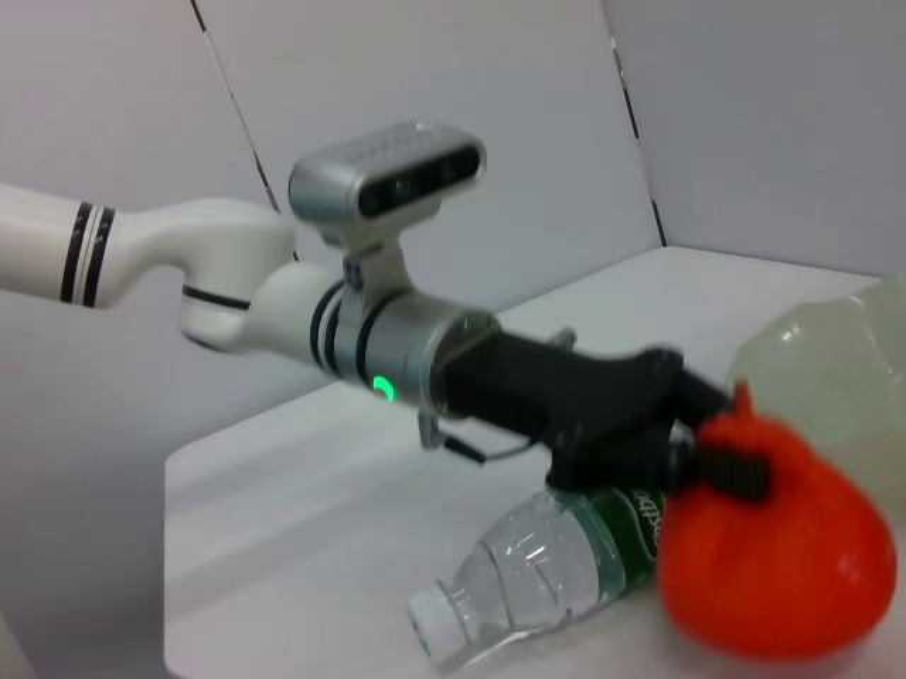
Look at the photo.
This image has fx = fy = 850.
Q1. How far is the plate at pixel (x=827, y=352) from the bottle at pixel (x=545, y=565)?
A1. 245 millimeters

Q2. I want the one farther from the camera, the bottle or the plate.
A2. The plate

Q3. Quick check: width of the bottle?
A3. 57 millimeters

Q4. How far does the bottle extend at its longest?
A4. 114 millimeters

